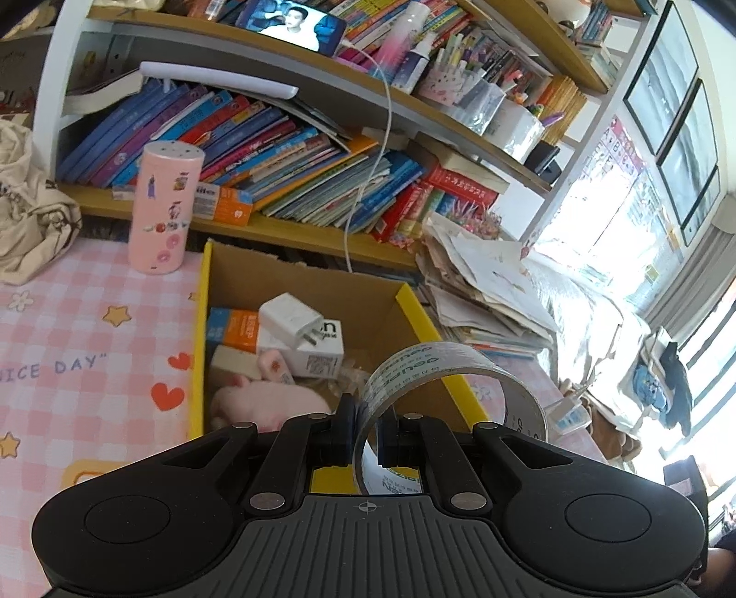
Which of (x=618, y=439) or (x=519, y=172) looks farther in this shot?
(x=618, y=439)

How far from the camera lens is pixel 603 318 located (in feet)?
4.763

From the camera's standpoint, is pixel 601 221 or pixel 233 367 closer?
pixel 233 367

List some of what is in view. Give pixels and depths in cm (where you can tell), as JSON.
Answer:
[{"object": "pink plush toy", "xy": [267, 400], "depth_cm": 27.0}, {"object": "yellow cardboard box", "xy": [416, 311], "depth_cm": 39.2}, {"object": "clear tape roll", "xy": [442, 368]}, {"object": "pink cylinder", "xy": [163, 207], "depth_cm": 34.4}, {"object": "white charger", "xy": [290, 322], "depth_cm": 32.4}]

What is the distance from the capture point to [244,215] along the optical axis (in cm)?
50.2

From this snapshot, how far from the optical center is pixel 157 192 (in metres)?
0.328

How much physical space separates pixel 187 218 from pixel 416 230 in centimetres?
47.7

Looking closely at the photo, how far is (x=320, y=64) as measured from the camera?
0.376 meters

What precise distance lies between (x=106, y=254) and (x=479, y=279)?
577 millimetres

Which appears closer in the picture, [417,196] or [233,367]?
[233,367]

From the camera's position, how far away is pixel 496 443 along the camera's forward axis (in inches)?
3.17

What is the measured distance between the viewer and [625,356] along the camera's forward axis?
189.6cm

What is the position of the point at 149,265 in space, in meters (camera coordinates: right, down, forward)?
(-0.289, -0.069, 0.383)

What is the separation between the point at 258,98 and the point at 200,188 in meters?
0.168

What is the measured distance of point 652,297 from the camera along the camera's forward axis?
7.740 ft

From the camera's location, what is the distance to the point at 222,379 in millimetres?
294

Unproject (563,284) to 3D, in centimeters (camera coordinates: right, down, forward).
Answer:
(80.3, -13.7, 125.6)

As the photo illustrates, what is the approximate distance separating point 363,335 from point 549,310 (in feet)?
3.086
